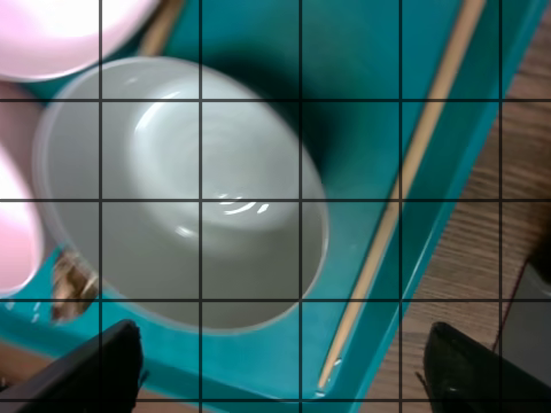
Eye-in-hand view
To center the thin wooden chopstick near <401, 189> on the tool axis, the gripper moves 2.1 in to the right and 0.3 in up.
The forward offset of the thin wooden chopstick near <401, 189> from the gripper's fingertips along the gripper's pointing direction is 3.2 in.
